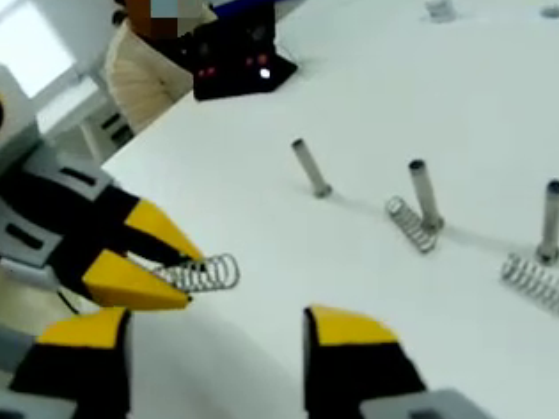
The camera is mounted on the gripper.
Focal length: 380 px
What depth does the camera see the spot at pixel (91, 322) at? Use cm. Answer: 9.5 centimetres
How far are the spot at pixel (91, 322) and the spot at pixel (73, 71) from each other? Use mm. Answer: 4480 millimetres
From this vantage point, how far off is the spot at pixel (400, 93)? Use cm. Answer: 38.5 centimetres
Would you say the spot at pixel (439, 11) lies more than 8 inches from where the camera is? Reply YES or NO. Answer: YES
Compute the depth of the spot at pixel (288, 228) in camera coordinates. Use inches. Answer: 12.8 inches
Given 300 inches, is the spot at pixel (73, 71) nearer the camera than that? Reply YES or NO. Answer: YES
